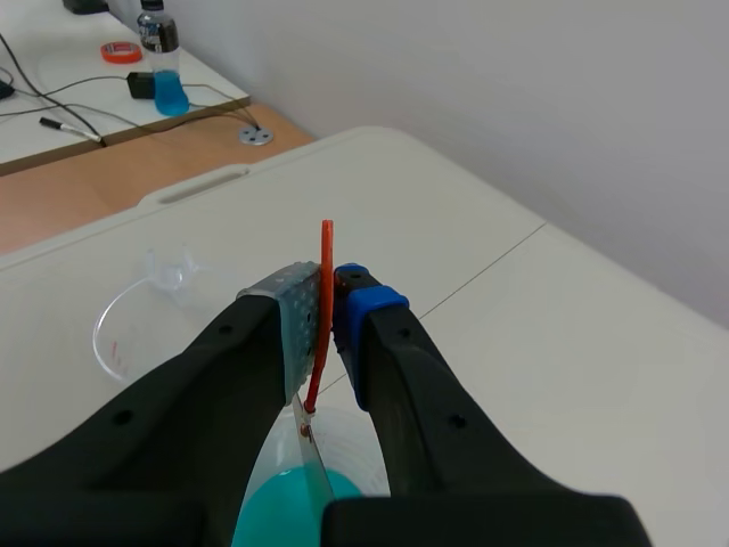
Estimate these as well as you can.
Input: Depth estimate for the wooden desk at (81, 187), please. Give it in centimetres. Just the number.
Output: 76.9
Input: Depth estimate for the spot at (558, 97), please. Give it in centimetres. Just the number.
Output: 56.6
Input: Depth estimate for the spot at (275, 396), please. Give it in centimetres. Just the number.
Output: 10.0
Input: Depth estimate for the orange handle at (326, 304), please. Give it in centimetres. Just the number.
Output: 12.2
Input: Depth estimate for the blue solution at (291, 513), please. Give it in centimetres. Just the number.
Output: 25.4
Input: Depth estimate for the spot at (545, 115), please. Give it in centimetres. Just the number.
Output: 58.9
Input: Roughly how far is the spot at (288, 177) from the blue solution at (291, 513) in the actual scene, in centimetres? Just the number.
Output: 35.2
Input: please estimate depth for the spot at (100, 394)
Give it in centimetres. Just the number.
Output: 31.1
